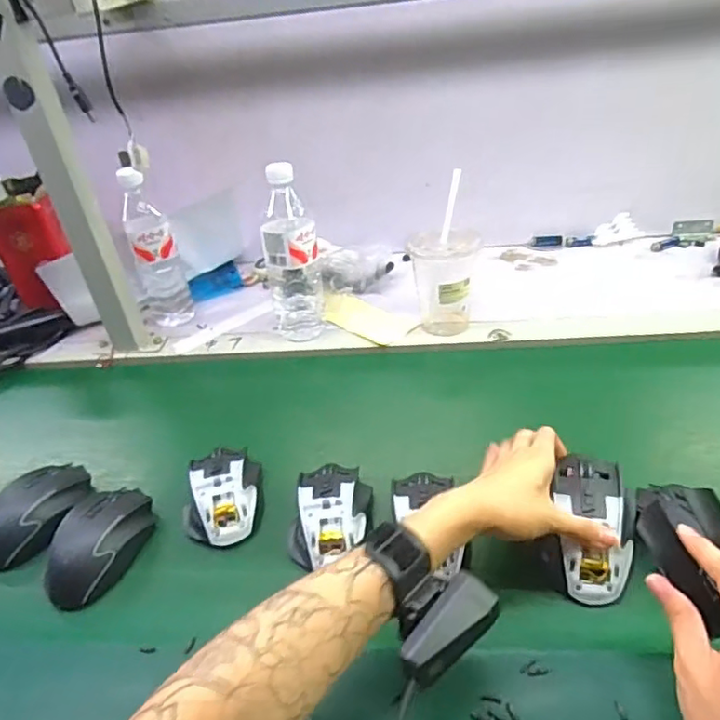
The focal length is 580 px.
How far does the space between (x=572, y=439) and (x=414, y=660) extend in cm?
50.0

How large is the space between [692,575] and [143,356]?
0.682 meters

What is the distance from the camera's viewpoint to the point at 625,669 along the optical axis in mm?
397

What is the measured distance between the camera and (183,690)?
290 millimetres

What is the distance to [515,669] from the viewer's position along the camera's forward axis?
0.408 metres

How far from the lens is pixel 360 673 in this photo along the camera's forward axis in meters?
0.420

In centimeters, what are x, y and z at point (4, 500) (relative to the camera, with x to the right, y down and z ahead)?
(-34.1, 13.5, 55.8)

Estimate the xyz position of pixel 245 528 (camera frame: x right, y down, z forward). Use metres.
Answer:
(-0.105, 0.155, 0.535)

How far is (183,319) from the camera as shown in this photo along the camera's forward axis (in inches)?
34.60

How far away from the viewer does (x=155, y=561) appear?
0.537 m

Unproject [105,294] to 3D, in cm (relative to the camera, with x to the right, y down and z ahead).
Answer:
(-33.3, -8.6, 76.3)

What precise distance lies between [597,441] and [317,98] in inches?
25.16

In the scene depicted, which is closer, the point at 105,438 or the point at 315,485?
the point at 315,485

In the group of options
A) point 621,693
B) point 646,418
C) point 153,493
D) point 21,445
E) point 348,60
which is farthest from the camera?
point 348,60

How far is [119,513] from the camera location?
1.779 feet

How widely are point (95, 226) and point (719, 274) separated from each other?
843 mm

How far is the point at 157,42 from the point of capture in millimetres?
804

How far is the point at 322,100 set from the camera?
0.885 m

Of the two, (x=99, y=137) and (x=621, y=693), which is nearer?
(x=621, y=693)

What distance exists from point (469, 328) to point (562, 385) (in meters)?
0.142

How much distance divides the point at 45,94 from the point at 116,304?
0.847 ft

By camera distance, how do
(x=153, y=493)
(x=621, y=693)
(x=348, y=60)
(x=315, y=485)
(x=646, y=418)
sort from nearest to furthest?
1. (x=621, y=693)
2. (x=315, y=485)
3. (x=153, y=493)
4. (x=646, y=418)
5. (x=348, y=60)

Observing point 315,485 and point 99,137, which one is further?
point 99,137
